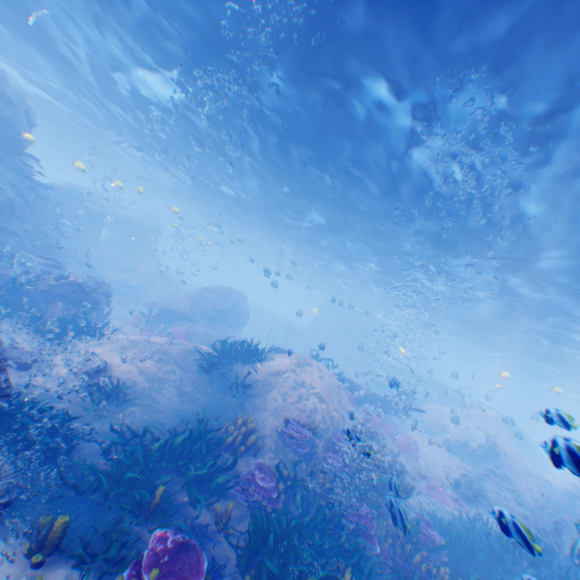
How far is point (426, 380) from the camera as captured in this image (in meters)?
34.1

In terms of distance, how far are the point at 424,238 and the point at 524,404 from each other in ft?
251

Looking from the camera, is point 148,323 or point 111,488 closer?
point 111,488

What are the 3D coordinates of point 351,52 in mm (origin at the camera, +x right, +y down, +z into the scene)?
(1823, -7088, 8641)

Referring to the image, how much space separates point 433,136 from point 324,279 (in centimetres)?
2919

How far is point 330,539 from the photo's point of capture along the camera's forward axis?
7.14 metres

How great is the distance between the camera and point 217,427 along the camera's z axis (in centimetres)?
921

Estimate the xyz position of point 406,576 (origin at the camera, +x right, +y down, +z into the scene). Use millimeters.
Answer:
(3073, 7569, 7652)

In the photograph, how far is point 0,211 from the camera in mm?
14016

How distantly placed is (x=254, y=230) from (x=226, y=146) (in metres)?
14.8

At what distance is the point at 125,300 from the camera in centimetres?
2655

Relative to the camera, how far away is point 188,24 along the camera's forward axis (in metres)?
10.3

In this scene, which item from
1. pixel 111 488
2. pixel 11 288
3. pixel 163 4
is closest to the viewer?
pixel 111 488

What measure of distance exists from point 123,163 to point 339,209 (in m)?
25.1

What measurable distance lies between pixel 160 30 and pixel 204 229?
34015 millimetres

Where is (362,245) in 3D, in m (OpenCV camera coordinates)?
(5.49, -3.42, 22.11)

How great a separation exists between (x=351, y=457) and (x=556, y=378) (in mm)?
36555

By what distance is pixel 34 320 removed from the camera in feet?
37.8

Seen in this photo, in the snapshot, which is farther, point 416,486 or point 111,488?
point 416,486

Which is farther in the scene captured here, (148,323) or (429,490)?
(148,323)

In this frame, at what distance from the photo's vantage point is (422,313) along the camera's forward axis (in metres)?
32.6

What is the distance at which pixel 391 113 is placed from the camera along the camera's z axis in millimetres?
10008

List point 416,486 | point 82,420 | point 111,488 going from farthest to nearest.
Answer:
point 416,486 → point 82,420 → point 111,488
